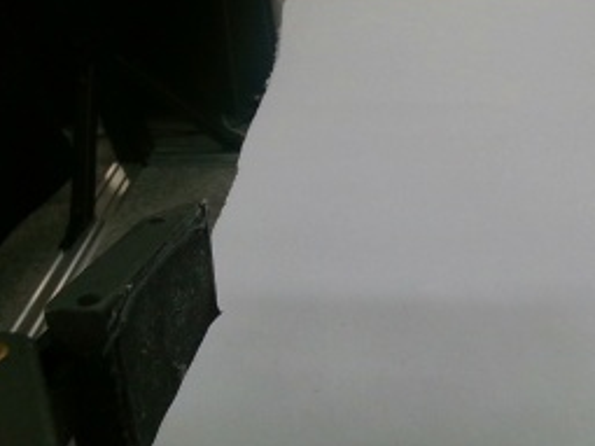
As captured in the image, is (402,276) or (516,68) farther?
(516,68)

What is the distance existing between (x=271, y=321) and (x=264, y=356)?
0.043 ft

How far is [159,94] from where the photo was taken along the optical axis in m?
1.29

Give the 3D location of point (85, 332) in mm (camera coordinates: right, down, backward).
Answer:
(-27, 14, -69)

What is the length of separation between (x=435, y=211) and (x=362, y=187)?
3.3 cm

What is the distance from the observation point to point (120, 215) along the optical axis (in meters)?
1.35

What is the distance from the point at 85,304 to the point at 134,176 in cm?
147.0

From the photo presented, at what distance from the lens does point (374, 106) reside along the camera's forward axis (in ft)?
0.86

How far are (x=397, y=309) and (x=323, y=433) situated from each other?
47 mm

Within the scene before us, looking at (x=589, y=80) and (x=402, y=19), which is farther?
(x=402, y=19)

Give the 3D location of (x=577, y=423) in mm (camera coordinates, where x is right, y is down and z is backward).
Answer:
(75, 54, -126)

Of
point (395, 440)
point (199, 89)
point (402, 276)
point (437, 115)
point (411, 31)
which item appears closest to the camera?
point (395, 440)

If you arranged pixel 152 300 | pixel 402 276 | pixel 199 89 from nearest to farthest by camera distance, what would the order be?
pixel 152 300
pixel 402 276
pixel 199 89

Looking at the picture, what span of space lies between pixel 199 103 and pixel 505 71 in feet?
3.98

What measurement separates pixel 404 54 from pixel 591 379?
22.4 centimetres

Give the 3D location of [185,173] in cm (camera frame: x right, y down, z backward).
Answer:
(-30.6, -13.7, -145.7)

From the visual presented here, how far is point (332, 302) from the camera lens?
169 millimetres

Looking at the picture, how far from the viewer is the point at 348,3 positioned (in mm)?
372

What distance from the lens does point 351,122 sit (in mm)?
253

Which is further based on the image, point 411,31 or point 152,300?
point 411,31

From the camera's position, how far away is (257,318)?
168mm

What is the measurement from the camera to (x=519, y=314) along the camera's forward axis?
0.15 metres

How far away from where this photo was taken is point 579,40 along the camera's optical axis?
299 millimetres
